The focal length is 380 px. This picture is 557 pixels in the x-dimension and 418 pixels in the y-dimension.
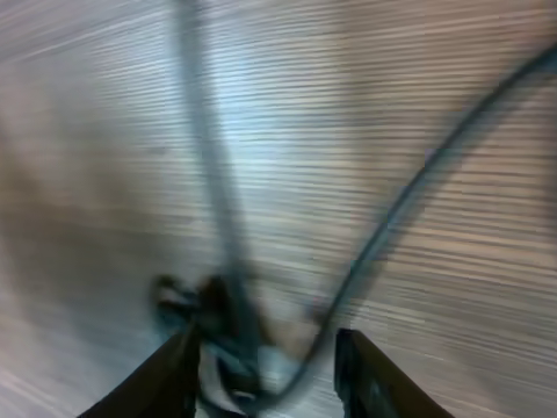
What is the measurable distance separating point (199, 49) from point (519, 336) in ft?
0.563

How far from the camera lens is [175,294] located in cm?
19.9

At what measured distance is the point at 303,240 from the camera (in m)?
0.160

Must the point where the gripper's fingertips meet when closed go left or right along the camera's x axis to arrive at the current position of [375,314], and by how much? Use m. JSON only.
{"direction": "right", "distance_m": 0.040}

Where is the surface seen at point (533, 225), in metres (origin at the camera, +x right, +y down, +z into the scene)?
(0.082, 0.005, 0.122)

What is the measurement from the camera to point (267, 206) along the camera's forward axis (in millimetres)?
166

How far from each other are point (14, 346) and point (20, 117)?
176 mm

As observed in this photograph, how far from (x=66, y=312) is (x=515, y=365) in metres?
0.253

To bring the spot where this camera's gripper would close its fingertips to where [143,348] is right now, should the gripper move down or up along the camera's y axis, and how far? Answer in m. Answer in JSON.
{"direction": "down", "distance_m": 0.047}

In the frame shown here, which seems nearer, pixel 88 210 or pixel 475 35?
pixel 475 35

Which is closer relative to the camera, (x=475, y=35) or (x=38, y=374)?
(x=475, y=35)

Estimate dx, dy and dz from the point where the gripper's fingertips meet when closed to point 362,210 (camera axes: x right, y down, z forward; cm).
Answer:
(3.4, -3.4, 5.2)

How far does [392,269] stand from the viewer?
145mm

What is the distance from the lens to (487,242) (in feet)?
0.421

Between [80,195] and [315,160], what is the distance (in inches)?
6.02

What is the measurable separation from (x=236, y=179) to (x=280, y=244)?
0.117ft

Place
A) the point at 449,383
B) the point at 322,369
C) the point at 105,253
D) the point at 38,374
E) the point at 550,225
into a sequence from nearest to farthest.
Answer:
the point at 550,225 → the point at 449,383 → the point at 322,369 → the point at 105,253 → the point at 38,374

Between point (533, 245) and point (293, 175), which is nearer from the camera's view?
point (533, 245)

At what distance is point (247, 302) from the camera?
178 mm

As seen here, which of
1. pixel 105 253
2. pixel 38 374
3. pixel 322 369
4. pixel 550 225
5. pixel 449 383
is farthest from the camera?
pixel 38 374

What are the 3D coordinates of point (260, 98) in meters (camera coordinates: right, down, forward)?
(-0.008, -0.047, 0.161)

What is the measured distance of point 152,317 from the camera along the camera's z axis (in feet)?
0.688

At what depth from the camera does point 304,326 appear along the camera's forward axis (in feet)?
0.544

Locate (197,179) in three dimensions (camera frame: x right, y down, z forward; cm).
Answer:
(-3.9, -1.4, 18.2)

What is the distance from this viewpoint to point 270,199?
16.5 cm

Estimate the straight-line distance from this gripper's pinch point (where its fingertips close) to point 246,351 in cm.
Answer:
9.5

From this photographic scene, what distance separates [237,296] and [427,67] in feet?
0.413
